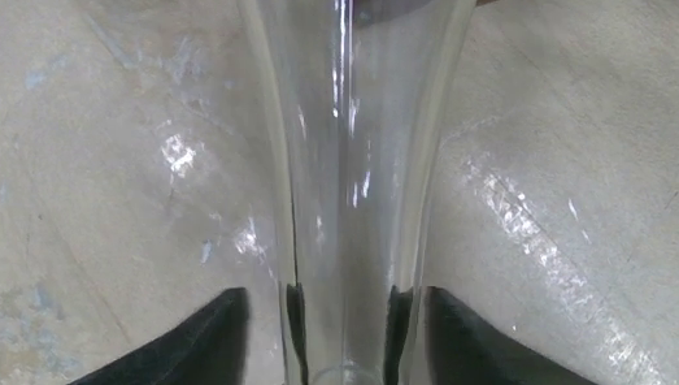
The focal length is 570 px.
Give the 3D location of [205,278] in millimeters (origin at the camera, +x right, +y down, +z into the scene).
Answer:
(-48, 31, 199)

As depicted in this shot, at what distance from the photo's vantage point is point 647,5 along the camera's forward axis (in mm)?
177

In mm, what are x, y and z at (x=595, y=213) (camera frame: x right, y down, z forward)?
(82, 7, 180)

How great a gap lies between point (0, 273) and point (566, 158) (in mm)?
208

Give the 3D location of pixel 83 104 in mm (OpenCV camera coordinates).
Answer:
(-92, -31, 205)

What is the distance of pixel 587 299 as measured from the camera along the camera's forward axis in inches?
7.12

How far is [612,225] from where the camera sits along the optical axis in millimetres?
180

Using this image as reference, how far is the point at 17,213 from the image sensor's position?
0.688 ft

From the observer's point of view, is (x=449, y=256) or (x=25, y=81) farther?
(x=25, y=81)

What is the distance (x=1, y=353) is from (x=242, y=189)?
0.116 m

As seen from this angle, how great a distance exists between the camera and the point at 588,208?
0.181 meters

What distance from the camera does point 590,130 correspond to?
180 mm

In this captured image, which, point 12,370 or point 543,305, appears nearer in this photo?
point 543,305

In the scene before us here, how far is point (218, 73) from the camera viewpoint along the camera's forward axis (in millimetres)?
198

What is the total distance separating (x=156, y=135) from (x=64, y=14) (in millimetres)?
55

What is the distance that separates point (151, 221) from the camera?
0.202 meters

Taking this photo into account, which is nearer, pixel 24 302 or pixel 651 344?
pixel 651 344

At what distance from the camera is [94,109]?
0.671 feet

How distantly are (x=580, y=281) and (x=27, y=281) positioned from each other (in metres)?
0.198

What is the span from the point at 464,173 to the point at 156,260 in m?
0.112

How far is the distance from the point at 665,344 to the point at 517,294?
0.161ft
